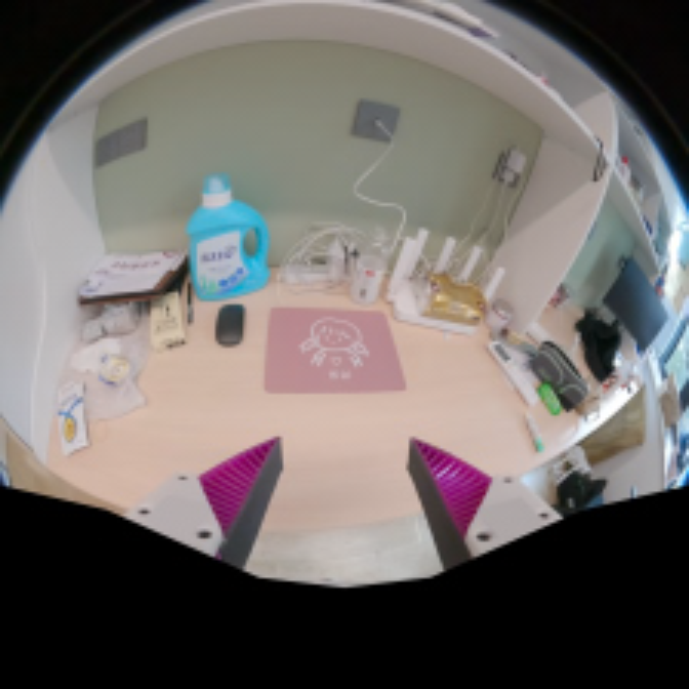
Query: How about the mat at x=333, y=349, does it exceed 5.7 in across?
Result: Yes
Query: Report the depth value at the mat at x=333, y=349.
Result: 52.8 cm
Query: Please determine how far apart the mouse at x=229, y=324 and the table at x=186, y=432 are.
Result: 22.2 cm
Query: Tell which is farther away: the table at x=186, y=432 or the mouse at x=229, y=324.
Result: The mouse
